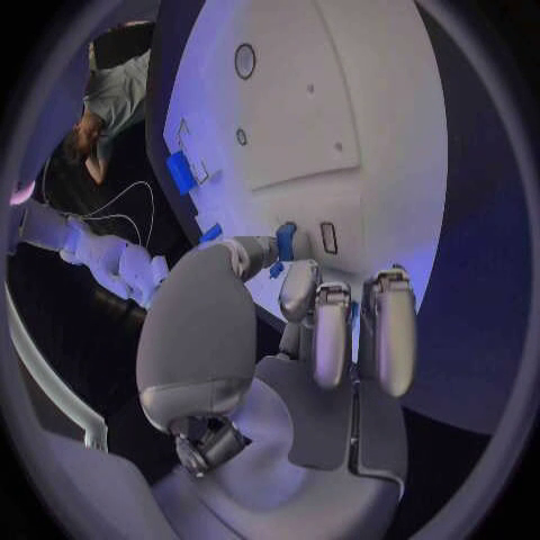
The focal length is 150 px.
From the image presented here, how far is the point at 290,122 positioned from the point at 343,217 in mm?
62

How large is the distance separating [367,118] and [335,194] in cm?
4.5

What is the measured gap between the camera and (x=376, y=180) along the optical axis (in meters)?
0.07

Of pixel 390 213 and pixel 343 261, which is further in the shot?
pixel 343 261

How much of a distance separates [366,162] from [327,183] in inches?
1.18

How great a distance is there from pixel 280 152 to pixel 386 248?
93mm

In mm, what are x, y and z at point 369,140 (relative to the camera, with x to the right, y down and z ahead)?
(53, -57, 62)

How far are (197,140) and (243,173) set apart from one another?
7.3 centimetres

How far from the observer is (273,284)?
247 mm

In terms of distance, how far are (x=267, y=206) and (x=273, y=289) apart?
0.14 m

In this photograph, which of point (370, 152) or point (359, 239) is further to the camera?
point (359, 239)

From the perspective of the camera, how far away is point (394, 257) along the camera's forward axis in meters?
0.09

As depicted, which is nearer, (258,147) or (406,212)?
(406,212)

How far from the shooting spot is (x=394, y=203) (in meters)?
0.07

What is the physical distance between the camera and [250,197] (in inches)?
6.23

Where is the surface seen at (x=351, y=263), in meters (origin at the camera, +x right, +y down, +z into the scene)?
(0.063, -0.004, 0.112)

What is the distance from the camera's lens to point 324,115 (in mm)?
65

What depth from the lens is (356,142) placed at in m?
0.07

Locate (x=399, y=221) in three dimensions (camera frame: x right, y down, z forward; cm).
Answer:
(7.9, -2.5, 7.3)

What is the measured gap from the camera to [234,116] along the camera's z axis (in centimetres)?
10.2

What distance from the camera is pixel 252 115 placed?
0.302 feet
